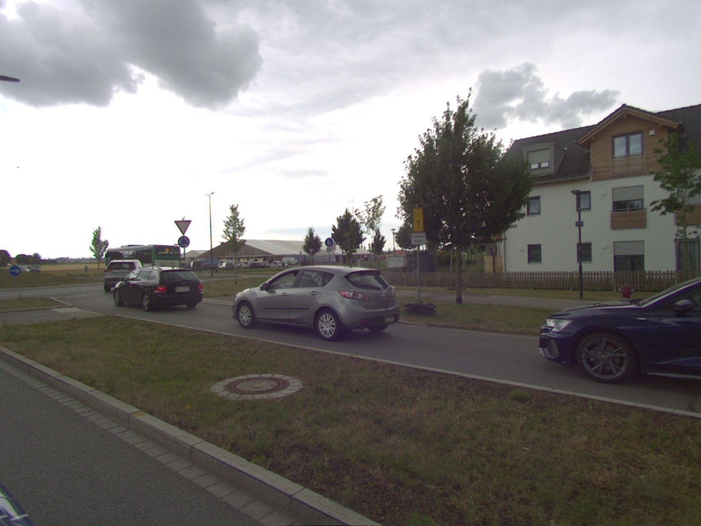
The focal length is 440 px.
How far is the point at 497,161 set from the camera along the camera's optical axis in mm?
13895

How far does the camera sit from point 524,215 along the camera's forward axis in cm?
1511

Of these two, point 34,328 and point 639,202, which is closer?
point 34,328

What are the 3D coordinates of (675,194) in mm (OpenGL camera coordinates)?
(13393, 2738, -18671)

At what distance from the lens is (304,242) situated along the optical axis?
59633 millimetres

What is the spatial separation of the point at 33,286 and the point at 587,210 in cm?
3410

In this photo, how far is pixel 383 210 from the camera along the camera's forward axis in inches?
1588

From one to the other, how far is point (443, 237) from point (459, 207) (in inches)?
42.3

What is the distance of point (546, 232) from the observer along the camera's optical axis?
88.6 ft

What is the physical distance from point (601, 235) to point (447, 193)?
15.7 meters

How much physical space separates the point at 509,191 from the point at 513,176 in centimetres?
126

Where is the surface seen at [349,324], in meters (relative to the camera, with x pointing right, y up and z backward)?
(-0.02, -1.09, -8.03)

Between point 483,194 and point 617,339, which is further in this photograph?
point 483,194

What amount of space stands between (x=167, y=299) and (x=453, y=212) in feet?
30.4

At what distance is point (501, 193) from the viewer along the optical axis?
45.7 ft

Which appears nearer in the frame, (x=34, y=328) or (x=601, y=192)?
(x=34, y=328)

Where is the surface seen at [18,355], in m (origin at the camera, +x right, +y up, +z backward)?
(-5.43, -1.47, -6.92)

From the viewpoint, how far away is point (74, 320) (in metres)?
11.4

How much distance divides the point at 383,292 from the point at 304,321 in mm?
1745

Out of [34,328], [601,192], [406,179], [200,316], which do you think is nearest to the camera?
[34,328]

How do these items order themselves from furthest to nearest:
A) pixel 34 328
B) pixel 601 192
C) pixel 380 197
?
pixel 380 197, pixel 601 192, pixel 34 328

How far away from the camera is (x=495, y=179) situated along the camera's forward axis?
1402 cm

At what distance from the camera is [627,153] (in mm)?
24366
